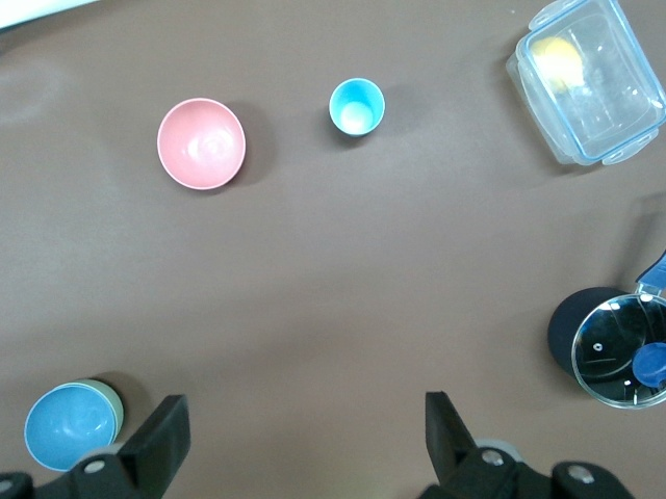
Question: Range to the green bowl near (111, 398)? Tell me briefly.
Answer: Depth: 66.6 centimeters.

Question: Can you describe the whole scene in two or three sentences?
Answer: Several kitchen items sit spread out on a plain grey-brown surface, seen from above. There is a pink bowl, a small blue cup, stacked blue and green bowls, a clear lidded container with something yellow in it, and a dark round pot-like item with a glass lid. Black gripper parts reach in from the bottom edge.

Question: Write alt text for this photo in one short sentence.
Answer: Colourful bowls, a cup and lidded containers on a grey-brown surface, with a black gripper at the bottom edge.

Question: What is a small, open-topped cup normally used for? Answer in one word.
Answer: Drinking

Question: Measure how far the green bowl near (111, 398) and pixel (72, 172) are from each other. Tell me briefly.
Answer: My estimate is 38.4 centimeters.

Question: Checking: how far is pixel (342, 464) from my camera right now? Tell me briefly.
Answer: Roughly 70.5 centimeters from the viewpoint.

